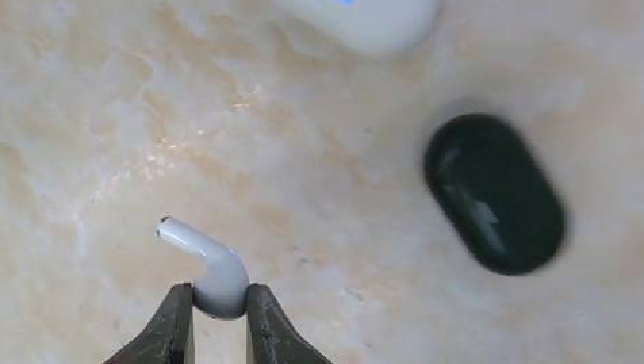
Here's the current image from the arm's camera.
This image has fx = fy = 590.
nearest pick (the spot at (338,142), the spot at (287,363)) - the spot at (287,363)
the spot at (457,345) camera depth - 258 mm
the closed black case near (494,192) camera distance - 225 mm
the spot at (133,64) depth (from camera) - 237 mm
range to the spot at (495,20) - 239 mm
